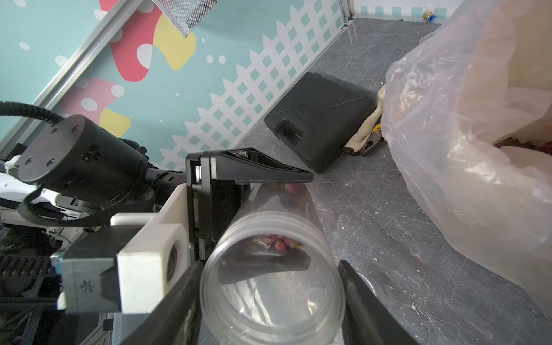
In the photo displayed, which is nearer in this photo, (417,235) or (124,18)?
(417,235)

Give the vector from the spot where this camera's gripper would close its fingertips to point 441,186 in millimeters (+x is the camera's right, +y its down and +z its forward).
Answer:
(118, -38, 40)

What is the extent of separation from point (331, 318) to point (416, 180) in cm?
14.5

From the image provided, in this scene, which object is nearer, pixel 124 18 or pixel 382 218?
pixel 382 218

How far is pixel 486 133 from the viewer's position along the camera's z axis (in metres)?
0.109

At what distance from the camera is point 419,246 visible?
1.013ft

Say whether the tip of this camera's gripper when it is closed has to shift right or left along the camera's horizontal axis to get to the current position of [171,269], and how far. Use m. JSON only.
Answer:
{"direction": "left", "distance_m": 0.051}

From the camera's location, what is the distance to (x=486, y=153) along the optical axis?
10.4 cm

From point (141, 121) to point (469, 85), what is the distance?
0.691m

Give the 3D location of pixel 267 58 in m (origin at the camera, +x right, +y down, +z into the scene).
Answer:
(-0.014, -0.348, 0.662)

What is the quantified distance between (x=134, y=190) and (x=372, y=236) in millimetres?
367

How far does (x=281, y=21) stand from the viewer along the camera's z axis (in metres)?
0.623

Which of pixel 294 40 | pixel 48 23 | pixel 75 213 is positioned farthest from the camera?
pixel 294 40

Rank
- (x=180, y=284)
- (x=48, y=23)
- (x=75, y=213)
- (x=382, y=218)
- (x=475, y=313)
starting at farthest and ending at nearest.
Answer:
1. (x=48, y=23)
2. (x=382, y=218)
3. (x=475, y=313)
4. (x=75, y=213)
5. (x=180, y=284)

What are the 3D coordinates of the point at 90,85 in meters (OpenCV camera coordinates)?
(-0.453, -0.190, 0.481)

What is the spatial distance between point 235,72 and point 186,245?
2.043 feet

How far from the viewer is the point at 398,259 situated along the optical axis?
0.315 metres

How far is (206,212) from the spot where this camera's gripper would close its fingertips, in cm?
8.3

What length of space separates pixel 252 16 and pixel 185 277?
2.221 feet

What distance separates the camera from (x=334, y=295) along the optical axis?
82 mm

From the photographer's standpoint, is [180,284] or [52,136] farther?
[52,136]

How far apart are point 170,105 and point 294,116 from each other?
383mm

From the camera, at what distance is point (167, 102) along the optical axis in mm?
583

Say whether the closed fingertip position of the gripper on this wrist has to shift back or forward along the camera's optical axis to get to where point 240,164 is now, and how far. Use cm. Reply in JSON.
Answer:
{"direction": "forward", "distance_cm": 5.7}

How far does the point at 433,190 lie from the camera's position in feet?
0.488

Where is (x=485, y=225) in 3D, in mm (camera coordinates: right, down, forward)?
(131, 33, 118)

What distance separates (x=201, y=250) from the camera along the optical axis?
0.162 metres
